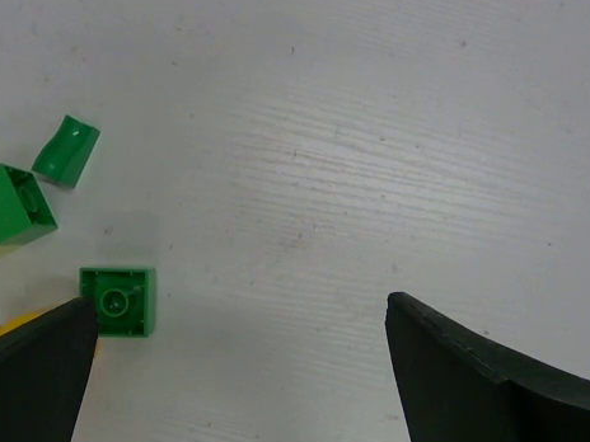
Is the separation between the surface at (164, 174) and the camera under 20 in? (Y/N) Y
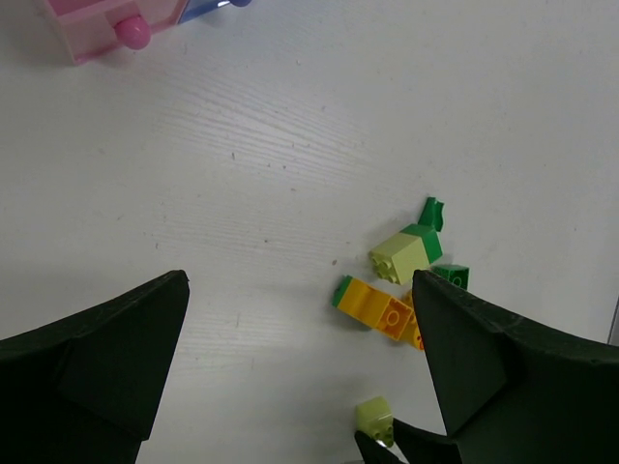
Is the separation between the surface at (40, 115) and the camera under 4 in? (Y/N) N
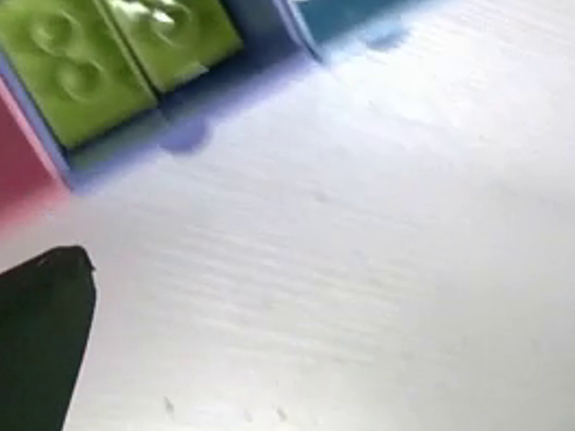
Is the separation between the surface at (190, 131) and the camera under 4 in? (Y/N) N
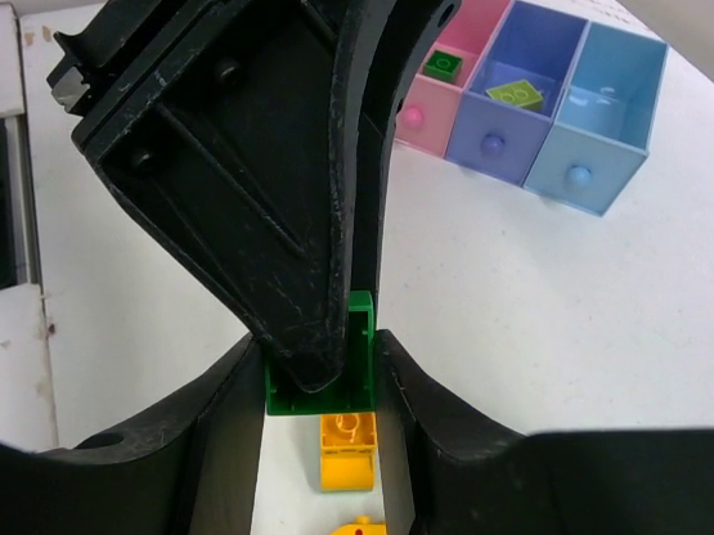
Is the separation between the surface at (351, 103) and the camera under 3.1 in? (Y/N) N
